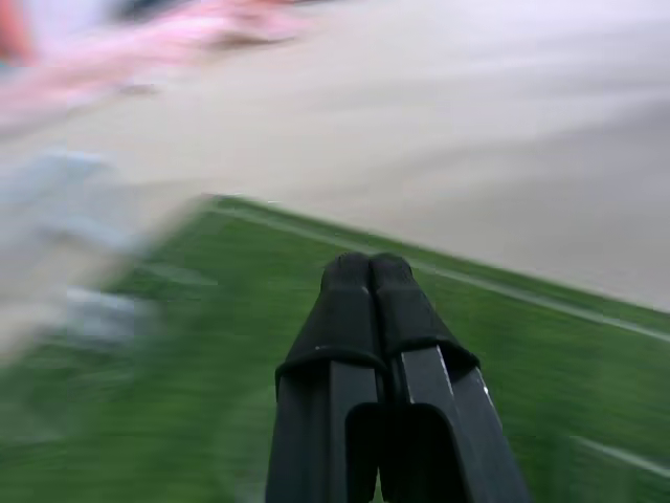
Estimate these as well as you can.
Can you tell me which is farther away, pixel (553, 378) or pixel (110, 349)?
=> pixel (110, 349)
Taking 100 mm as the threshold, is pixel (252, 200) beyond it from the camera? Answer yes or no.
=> yes
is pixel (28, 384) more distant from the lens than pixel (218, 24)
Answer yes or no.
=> no
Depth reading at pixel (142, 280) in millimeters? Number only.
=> 175
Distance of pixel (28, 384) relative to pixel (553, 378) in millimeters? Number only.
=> 175
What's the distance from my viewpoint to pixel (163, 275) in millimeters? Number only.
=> 176
